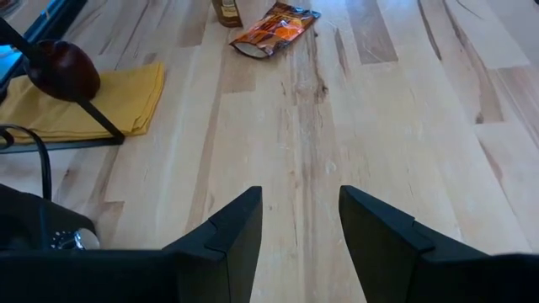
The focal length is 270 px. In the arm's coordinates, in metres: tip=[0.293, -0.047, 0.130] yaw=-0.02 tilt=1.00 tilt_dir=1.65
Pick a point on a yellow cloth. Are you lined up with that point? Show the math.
Yellow cloth: pixel (126, 100)
Spot straight below the gripper: (310, 278)
Error right in the picture ≈ -0.219 m
Error up in the picture ≈ 0.220 m
Picture right, in the arm's axes = (cos(yaw), sin(yaw)) = (cos(-0.02), sin(-0.02)) = (1.000, -0.020)
Picture up, in the arm's axes = (-sin(yaw), cos(yaw)) = (0.020, 1.000)
Move = error right × picture right + error up × picture up = -0.219 × (1.000, -0.020) + 0.220 × (0.020, 1.000) = (-0.215, 0.224) m
Goal = tip + move = (0.293, -0.047) + (-0.215, 0.224) = (0.078, 0.177) m
Length of the move = √((-0.215)² + 0.224²) = 0.310 m
Lined up (within 0.02 m)? 0.310 ≥ 0.02, so no
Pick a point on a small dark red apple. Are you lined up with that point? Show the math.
Small dark red apple: pixel (73, 66)
Spot straight below the gripper: (310, 278)
Error right in the picture ≈ -0.263 m
Error up in the picture ≈ 0.231 m
Picture right, in the arm's axes = (cos(yaw), sin(yaw)) = (cos(-0.02), sin(-0.02)) = (1.000, -0.020)
Picture up, in the arm's axes = (-sin(yaw), cos(yaw)) = (0.020, 1.000)
Move = error right × picture right + error up × picture up = -0.263 × (1.000, -0.020) + 0.231 × (0.020, 1.000) = (-0.258, 0.236) m
Goal = tip + move = (0.293, -0.047) + (-0.258, 0.236) = (0.035, 0.189) m
Length of the move = √((-0.258)² + 0.236²) = 0.350 m
Lined up (within 0.02 m)? 0.350 ≥ 0.02, so no
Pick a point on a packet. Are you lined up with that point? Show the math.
Packet: pixel (287, 20)
Spot straight below the gripper: (310, 278)
Error right in the picture ≈ -0.003 m
Error up in the picture ≈ 0.337 m
Picture right, in the arm's axes = (cos(yaw), sin(yaw)) = (cos(-0.02), sin(-0.02)) = (1.000, -0.020)
Picture up, in the arm's axes = (-sin(yaw), cos(yaw)) = (0.020, 1.000)
Move = error right × picture right + error up × picture up = -0.003 × (1.000, -0.020) + 0.337 × (0.020, 1.000) = (0.004, 0.337) m
Goal = tip + move = (0.293, -0.047) + (0.004, 0.337) = (0.297, 0.290) m
Length of the move = √(0.004² + 0.337²) = 0.337 m
Lined up (within 0.02 m)? 0.337 ≥ 0.02, so no
